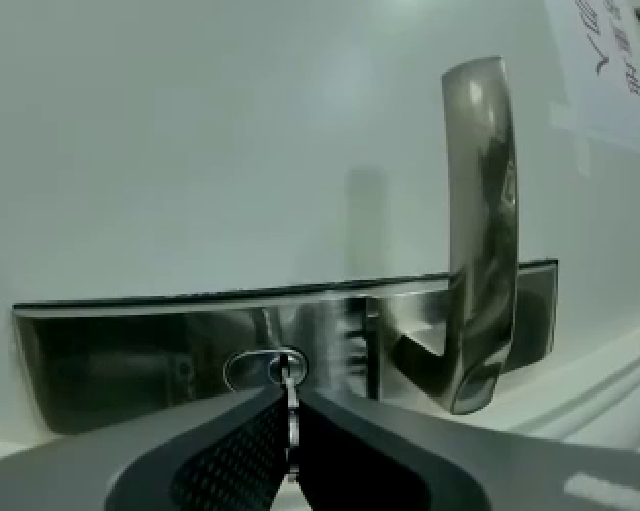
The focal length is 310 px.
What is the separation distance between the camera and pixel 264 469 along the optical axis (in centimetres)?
8.5

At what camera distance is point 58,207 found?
4.34 inches

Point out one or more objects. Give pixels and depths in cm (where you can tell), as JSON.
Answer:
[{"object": "small metal key", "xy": [289, 389]}, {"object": "handle", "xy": [479, 219], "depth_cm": 10.2}, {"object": "plate", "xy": [135, 358], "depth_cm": 11.5}]

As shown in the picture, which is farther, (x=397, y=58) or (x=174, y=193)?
(x=397, y=58)

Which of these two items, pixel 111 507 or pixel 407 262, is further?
pixel 407 262

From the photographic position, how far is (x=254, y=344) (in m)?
0.13

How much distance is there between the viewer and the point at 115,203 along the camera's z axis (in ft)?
0.39

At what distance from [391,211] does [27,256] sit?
180mm

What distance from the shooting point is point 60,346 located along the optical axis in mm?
104

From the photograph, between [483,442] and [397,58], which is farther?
[397,58]

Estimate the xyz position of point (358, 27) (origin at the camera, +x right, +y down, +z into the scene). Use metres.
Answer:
(0.024, -0.125, 0.146)

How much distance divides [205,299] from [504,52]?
24.5cm

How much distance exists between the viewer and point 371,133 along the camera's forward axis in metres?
0.15

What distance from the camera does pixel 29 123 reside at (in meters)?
0.10

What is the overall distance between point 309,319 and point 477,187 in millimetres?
87

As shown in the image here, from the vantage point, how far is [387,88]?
152 millimetres

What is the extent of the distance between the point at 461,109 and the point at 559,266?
0.17 m

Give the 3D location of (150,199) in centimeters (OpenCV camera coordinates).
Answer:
(-7.5, -2.5, 12.3)
